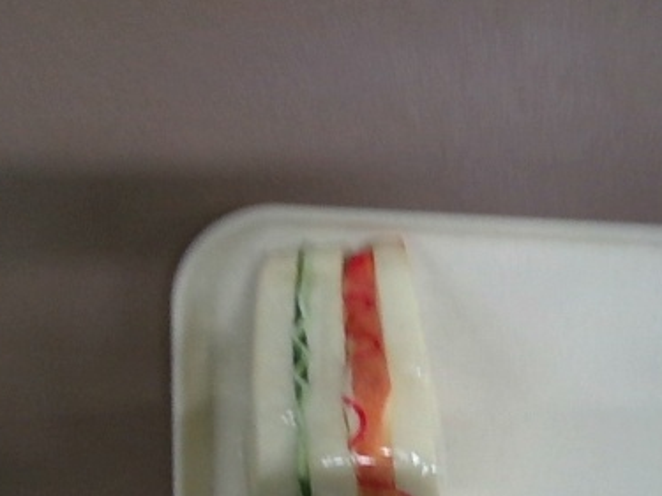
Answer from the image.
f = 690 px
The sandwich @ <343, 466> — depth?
Around 6.6 inches
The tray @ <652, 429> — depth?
Around 9.6 inches
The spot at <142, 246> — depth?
Around 9.3 inches
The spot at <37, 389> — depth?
Around 9.6 inches
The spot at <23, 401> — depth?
Around 9.6 inches
